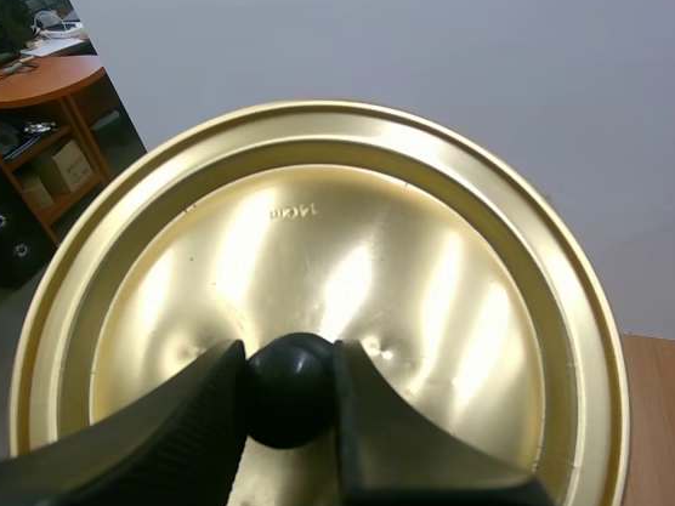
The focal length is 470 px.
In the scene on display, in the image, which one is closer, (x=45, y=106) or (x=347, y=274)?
(x=347, y=274)

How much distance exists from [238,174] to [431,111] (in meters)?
0.332

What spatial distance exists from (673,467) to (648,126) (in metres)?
0.329

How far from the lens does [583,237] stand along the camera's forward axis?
498mm

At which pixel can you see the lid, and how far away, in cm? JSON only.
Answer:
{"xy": [429, 278], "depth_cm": 14.6}

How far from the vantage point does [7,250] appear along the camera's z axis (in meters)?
1.991

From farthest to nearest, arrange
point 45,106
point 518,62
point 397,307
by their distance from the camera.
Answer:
point 45,106 > point 518,62 > point 397,307

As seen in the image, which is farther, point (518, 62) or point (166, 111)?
point (166, 111)

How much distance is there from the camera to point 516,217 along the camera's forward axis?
5.62 inches

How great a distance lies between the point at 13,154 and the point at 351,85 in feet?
7.118

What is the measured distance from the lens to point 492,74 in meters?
0.409

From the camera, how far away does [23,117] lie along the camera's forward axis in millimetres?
2195

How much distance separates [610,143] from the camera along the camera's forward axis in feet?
1.379

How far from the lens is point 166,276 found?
15.6 centimetres

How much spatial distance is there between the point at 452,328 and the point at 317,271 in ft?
0.147

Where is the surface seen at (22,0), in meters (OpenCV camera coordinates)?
(-1.566, -1.257, 2.304)

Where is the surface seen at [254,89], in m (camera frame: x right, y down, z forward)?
(-0.087, -0.171, 0.489)

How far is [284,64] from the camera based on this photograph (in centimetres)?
45.9
